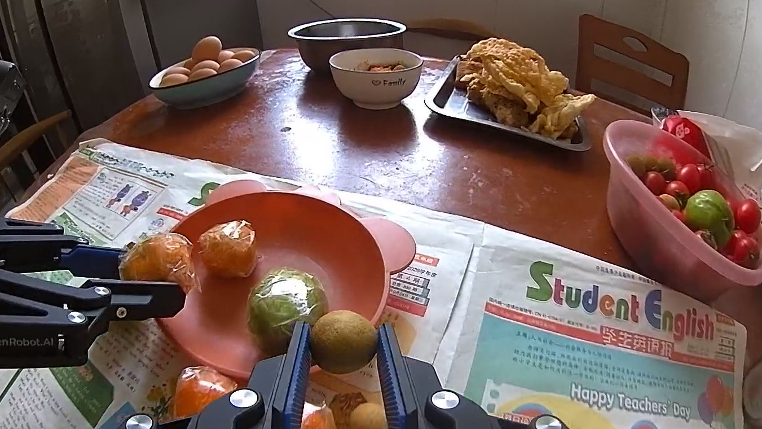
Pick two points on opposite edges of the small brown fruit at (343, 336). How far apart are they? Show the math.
True size: about 2.2 cm
Edge pixels: (343, 310), (343, 374)
Apparent size = 374 - 310 = 64 px
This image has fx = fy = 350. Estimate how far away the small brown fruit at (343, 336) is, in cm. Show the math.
Depth = focal length * true size / apparent size = 350 * 2.2 / 64 = 12.0 cm
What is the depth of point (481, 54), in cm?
35.8
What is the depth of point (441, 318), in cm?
19.8
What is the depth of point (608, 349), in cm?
16.9
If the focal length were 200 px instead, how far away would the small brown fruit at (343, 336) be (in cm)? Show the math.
Depth = focal length * true size / apparent size = 200 * 2.2 / 64 = 6.9 cm
